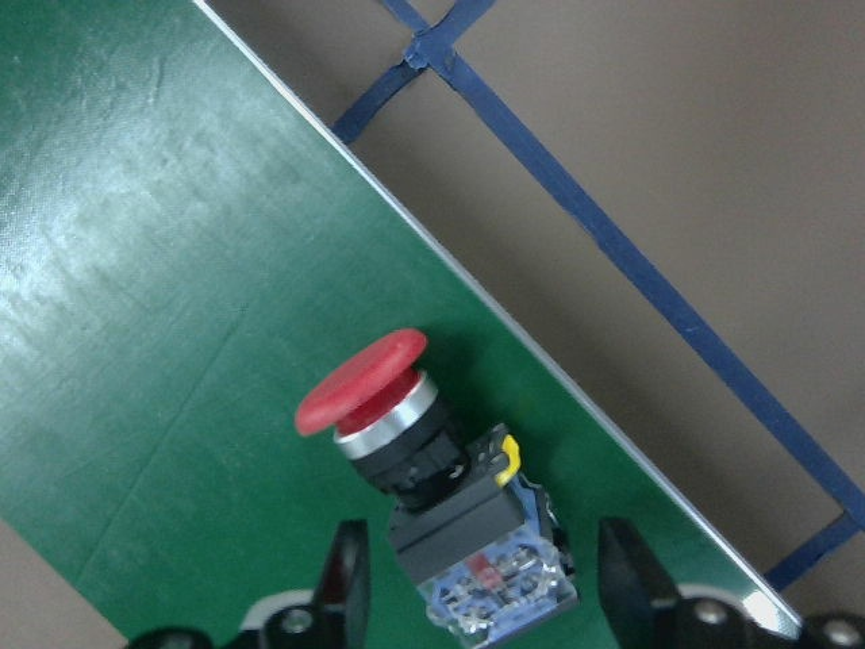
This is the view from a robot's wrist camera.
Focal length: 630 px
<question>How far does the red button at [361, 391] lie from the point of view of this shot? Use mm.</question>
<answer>The red button at [361, 391] sits about 154 millimetres away.</answer>
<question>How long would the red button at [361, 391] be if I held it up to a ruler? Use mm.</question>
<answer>39 millimetres, roughly.</answer>
